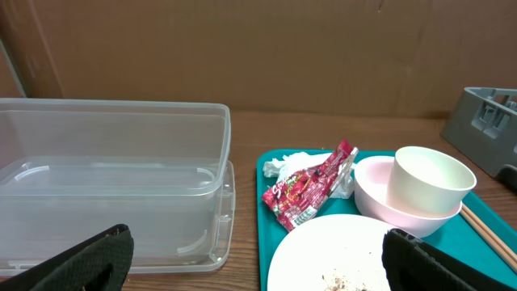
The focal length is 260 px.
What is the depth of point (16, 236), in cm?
23.5
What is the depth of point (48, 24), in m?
0.53
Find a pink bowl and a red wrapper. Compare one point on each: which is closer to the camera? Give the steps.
Pink bowl: at (372, 170), depth ≈ 36.1 cm
Red wrapper: at (295, 198), depth ≈ 31.6 cm
Comparison: 31.6 < 36.1
Closer: red wrapper
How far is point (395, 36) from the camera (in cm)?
53.5
